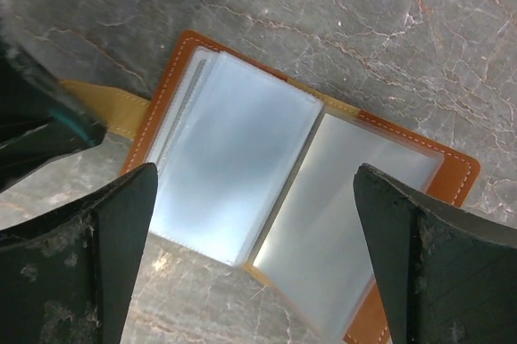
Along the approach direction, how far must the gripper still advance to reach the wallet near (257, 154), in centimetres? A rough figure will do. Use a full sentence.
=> Along where the gripper points, the separation between its tips and the wallet near (257, 154) is 2 cm.
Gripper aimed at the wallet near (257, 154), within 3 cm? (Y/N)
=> Y
